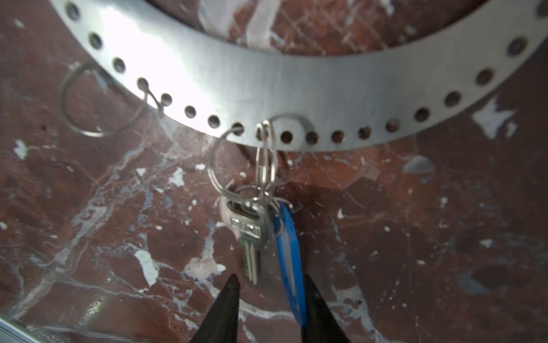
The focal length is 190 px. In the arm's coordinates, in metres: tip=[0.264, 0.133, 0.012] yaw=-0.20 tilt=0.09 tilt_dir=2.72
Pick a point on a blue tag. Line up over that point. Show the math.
Blue tag: at (288, 261)
Going straight down, the gripper lands at: (265, 272)
Gap right in the picture ~ 0.011 m
Gap up in the picture ~ 0.017 m
Picture right, in the arm's axes = (cos(yaw), sin(yaw)) = (cos(-0.20), sin(-0.20)) = (0.980, -0.199)
Picture up, in the arm's axes = (-sin(yaw), cos(yaw)) = (0.199, 0.980)
Move = gap right * picture right + gap up * picture up = 0.011 * (0.980, -0.199) + 0.017 * (0.199, 0.980) = (0.014, 0.014) m
Goal = tip + move = (0.264, 0.133) + (0.014, 0.014) = (0.278, 0.147) m
Distance to move = sqrt(0.014**2 + 0.014**2) = 0.01980 m
Lined up before moving (within 0.02 m)? 0.01980 < 0.02, so yes
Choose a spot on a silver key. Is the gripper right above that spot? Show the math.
Silver key: at (250, 234)
Going straight down, the gripper lands at: (265, 272)
Gap right in the picture ~ -0.006 m
Gap up in the picture ~ 0.030 m
Picture right, in the arm's axes = (cos(yaw), sin(yaw)) = (cos(-0.20), sin(-0.20)) = (0.980, -0.199)
Picture up, in the arm's axes = (-sin(yaw), cos(yaw)) = (0.199, 0.980)
Move = gap right * picture right + gap up * picture up = -0.006 * (0.980, -0.199) + 0.030 * (0.199, 0.980) = (0.000, 0.031) m
Goal = tip + move = (0.264, 0.133) + (0.000, 0.031) = (0.264, 0.164) m
Distance to move = sqrt(0.000**2 + 0.031**2) = 0.031 m
Lined up (within 0.02 m)? 0.031 >= 0.02, so no
